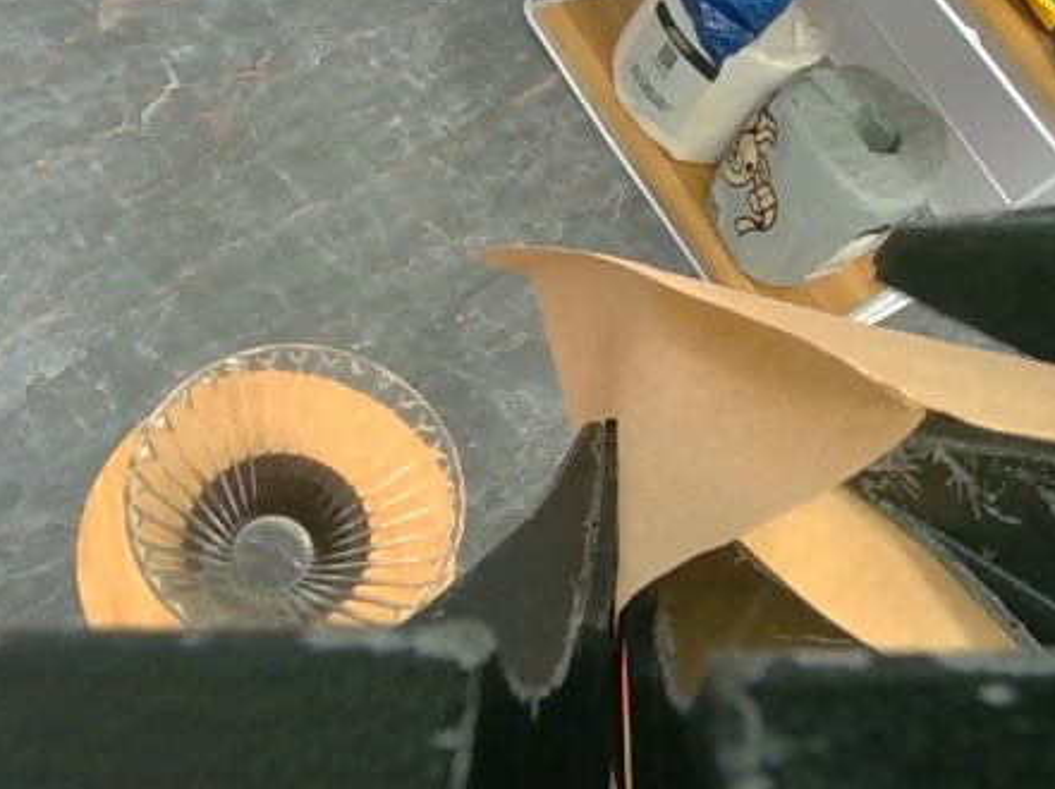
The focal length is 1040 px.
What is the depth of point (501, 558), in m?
0.094
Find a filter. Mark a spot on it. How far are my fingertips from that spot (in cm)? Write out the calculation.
Where the fingertips would meet: at (623, 445), depth: about 14.9 cm
Filter: at (293, 469), depth: about 35.1 cm
Forward = object depth - fingertip depth = 35.1 - 14.9 = 20.2 cm
Right of the fingertips: about -11.5 cm
Down from the fingertips: about 3.4 cm
Total distance = sqrt(forward^2 + right^2 + down^2) = sqrt(20.2^2 + (-11.5)^2 + 3.4^2) = 23.5 cm
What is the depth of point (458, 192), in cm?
61.3
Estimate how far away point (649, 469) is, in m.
0.118
